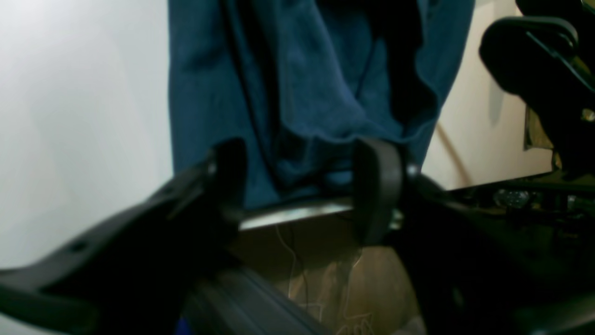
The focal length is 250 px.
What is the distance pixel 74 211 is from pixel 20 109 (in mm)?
38

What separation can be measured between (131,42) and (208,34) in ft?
0.104

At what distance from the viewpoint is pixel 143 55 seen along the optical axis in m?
0.101

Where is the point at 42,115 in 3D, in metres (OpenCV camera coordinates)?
(-0.088, -0.019, 0.084)

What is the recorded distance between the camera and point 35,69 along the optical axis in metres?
0.082

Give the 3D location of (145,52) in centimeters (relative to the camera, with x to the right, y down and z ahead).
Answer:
(-6.4, -4.8, 10.2)

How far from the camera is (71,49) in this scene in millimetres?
87

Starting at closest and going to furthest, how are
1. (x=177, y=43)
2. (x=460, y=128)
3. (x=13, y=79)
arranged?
(x=13, y=79)
(x=177, y=43)
(x=460, y=128)

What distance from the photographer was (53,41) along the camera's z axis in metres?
0.084

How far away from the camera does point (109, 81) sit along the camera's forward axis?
0.095 meters

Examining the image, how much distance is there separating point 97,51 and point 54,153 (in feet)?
0.131

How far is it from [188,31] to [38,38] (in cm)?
5.0

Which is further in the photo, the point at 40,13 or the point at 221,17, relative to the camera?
the point at 221,17

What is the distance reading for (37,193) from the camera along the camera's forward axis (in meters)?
0.086

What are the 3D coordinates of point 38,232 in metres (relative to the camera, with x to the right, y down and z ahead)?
(-0.093, 0.022, 0.087)

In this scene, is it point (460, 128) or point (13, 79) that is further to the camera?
point (460, 128)

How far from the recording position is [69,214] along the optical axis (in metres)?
0.091

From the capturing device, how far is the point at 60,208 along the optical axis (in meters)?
0.090

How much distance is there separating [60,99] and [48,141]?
15 mm

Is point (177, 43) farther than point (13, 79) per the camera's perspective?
Yes

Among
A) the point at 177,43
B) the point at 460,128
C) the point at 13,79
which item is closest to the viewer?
the point at 13,79

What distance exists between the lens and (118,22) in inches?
3.72
